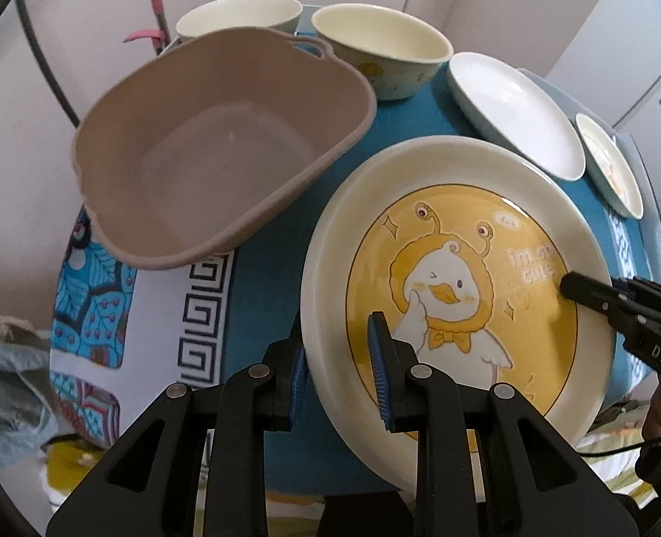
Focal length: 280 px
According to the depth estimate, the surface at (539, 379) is 10.9 cm from the camera.
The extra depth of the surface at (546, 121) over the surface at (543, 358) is 9.7 cm.
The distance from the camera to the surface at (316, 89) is 12.2 cm.
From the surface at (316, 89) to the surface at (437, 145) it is 6.9 cm.
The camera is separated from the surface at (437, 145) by 12.0 cm.
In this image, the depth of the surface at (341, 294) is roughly 11.3 cm.
